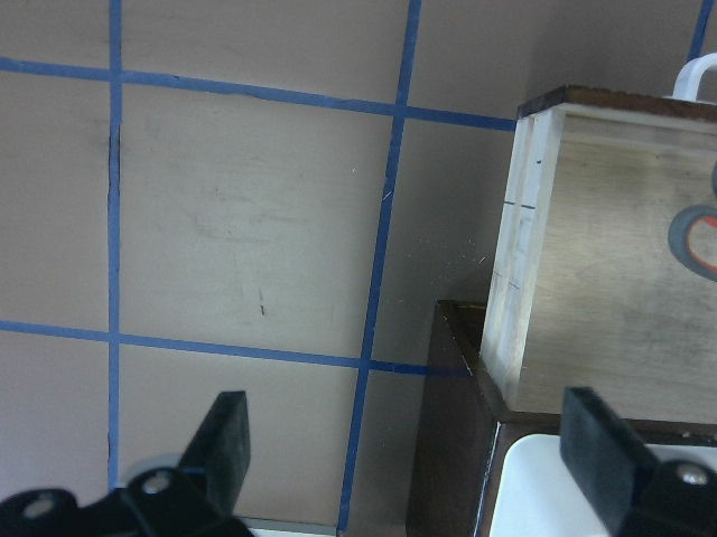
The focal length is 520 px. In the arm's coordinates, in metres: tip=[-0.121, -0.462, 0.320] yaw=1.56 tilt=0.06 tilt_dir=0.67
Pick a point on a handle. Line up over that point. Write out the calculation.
Handle: at (690, 75)
Spot straight below the gripper: (374, 221)
Error right in the image ≈ 0.180 m
Error up in the image ≈ 0.107 m
Image right, in the arm's axes = (cos(yaw), sin(yaw)) = (cos(1.56), sin(1.56)) = (0.011, 1.000)
Image up, in the arm's axes = (-sin(yaw), cos(yaw)) = (-1.000, 0.011)
Move = error right × image right + error up × image up = 0.180 × (0.011, 1.000) + 0.107 × (-1.000, 0.011) = (-0.105, 0.181) m
Goal = tip + move = (-0.121, -0.462) + (-0.105, 0.181) = (-0.226, -0.281) m
Distance to move = √((-0.105)² + 0.181²) = 0.209 m
Lined up before the move (within 0.02 m)? 0.209 ≥ 0.02, so no
